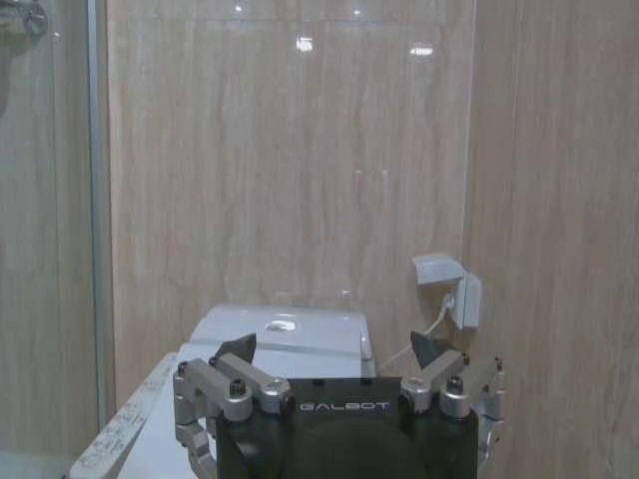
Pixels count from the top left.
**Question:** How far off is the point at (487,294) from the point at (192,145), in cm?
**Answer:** 85.1 cm

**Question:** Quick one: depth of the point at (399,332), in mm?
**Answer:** 947 mm

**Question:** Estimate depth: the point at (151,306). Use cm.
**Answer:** 100.7 cm

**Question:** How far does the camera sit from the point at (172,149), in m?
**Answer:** 0.964 m

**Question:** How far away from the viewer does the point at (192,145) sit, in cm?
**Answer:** 95.8 cm

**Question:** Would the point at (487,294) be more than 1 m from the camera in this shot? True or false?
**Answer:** false

